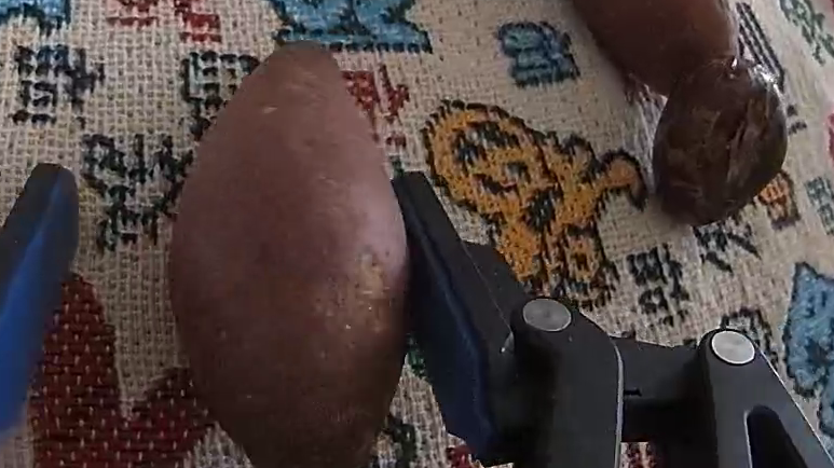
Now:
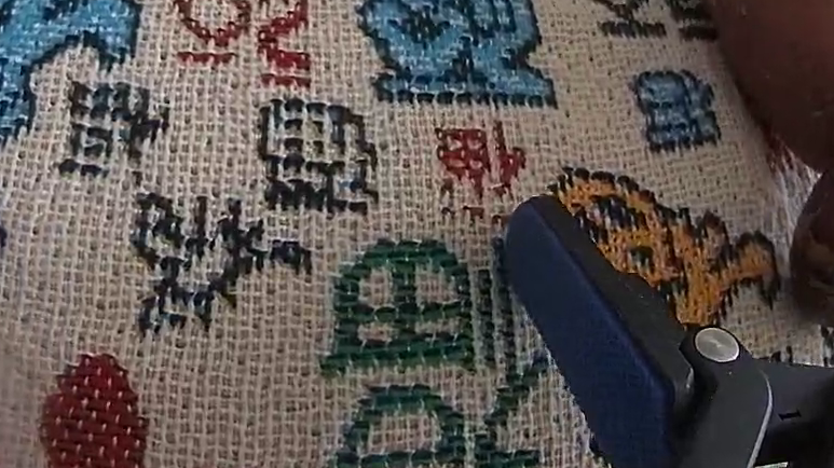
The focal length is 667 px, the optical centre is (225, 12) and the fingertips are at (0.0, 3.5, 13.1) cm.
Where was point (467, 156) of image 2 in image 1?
[358, 92]
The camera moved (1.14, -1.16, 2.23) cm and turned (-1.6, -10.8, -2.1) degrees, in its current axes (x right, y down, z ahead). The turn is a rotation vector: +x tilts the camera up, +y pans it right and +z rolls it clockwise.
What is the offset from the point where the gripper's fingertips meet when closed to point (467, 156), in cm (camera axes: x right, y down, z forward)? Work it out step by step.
In image 1: (358, 92)
Lens distortion: too large to triangulate
Depth ≈ 11.9 cm
Right of the camera ≈ 4.6 cm
Down from the camera ≈ 2.7 cm
From the fingertips = (right, down, depth) − fingertips = (4.6, 2.7, 11.9) − (0.0, 3.5, 13.1) = (4.6, -0.8, -1.2) cm
Between the fingers? maybe
